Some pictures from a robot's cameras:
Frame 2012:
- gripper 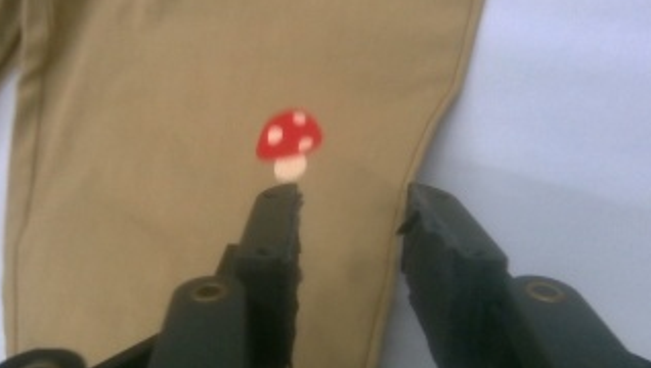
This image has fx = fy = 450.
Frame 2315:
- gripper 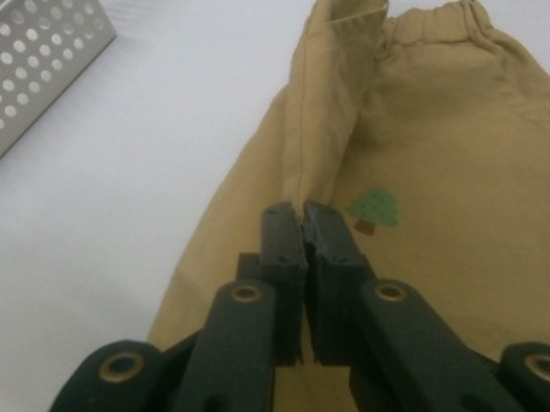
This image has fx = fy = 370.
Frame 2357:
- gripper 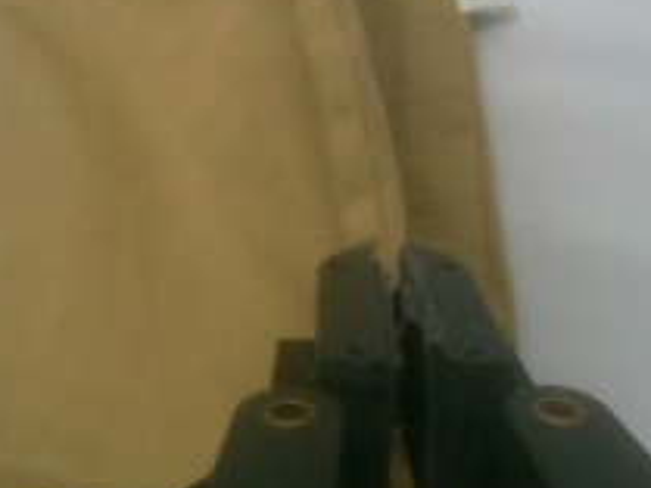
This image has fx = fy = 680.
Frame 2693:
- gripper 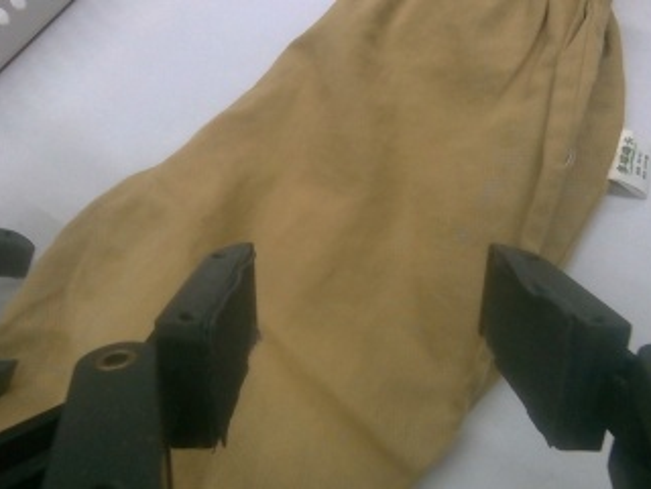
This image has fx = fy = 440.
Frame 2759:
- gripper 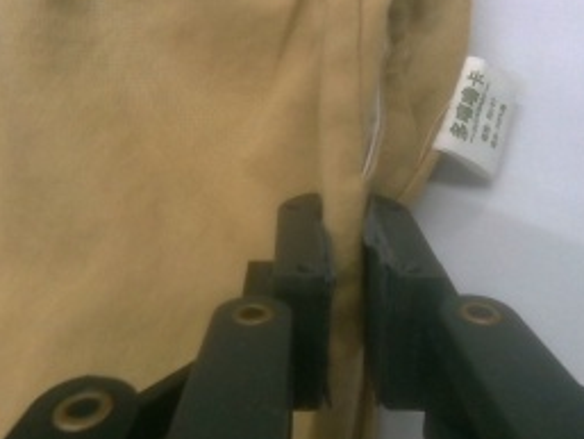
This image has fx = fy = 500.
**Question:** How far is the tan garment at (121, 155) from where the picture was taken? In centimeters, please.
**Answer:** 13.4 centimetres

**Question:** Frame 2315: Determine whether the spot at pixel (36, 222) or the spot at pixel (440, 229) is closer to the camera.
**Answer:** the spot at pixel (440, 229)

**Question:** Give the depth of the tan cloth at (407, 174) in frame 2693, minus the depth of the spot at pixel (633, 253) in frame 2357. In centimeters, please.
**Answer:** 2.7 centimetres

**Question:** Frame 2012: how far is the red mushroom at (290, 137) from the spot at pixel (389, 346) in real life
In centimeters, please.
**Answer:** 7.7 centimetres

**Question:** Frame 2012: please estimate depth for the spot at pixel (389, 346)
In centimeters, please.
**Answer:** 13.3 centimetres

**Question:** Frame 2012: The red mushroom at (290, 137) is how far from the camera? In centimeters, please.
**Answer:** 16.0 centimetres

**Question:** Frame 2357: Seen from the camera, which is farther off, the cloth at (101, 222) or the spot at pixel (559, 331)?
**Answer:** the cloth at (101, 222)

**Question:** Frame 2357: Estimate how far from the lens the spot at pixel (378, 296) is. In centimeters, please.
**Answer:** 9.3 centimetres

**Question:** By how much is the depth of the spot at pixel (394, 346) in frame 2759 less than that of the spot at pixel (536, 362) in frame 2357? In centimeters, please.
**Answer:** 7.8 centimetres

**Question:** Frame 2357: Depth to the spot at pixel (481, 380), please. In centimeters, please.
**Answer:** 7.6 centimetres

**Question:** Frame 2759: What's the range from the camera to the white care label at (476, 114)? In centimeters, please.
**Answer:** 10.6 centimetres

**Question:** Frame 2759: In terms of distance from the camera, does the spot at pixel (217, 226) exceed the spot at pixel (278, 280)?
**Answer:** yes

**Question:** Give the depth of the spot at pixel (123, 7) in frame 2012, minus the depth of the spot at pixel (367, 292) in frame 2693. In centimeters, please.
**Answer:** 2.8 centimetres

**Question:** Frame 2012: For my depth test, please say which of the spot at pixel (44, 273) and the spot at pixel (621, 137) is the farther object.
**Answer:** the spot at pixel (44, 273)

